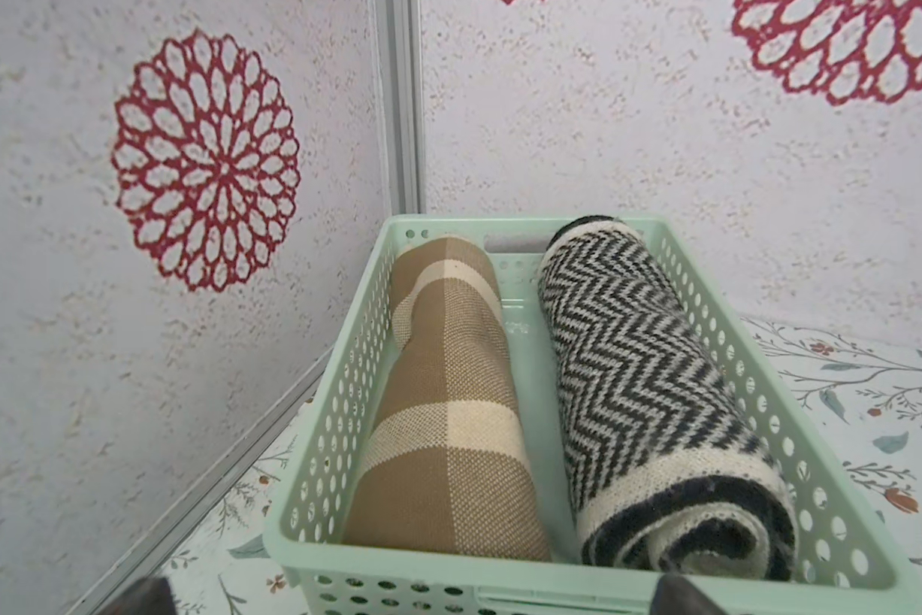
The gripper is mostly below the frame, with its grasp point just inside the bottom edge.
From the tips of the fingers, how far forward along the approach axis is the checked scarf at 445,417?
About 16.2 cm.
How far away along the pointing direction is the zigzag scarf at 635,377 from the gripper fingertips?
About 16.6 cm.
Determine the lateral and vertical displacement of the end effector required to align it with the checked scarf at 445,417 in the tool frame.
Right by 1.0 cm / down by 8.4 cm.
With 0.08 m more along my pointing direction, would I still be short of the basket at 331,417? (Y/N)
Y.
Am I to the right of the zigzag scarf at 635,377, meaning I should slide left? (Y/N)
N.
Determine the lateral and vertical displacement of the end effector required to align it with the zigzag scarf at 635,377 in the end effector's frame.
Right by 11.2 cm / down by 6.2 cm.
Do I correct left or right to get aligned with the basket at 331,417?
Left.
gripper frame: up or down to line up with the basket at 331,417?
Down.
